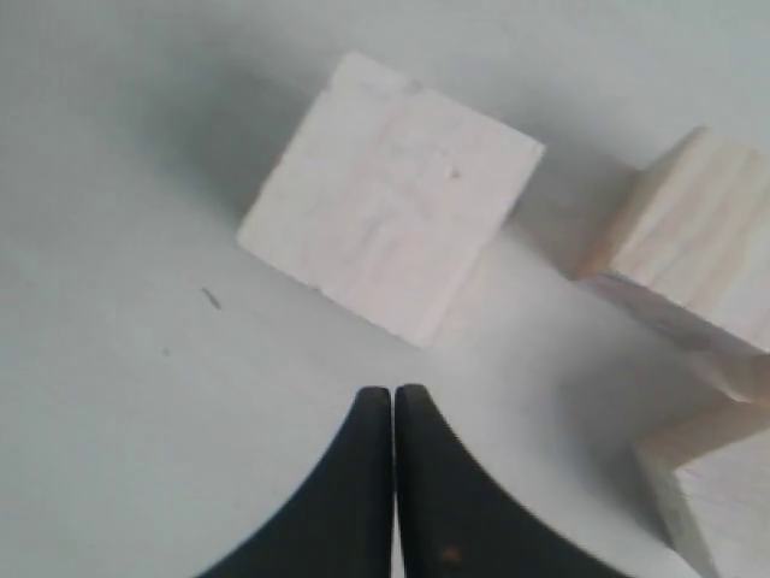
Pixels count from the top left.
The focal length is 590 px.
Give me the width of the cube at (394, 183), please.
About 7.5 cm across.
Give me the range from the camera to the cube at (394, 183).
Approximately 20.2 cm.
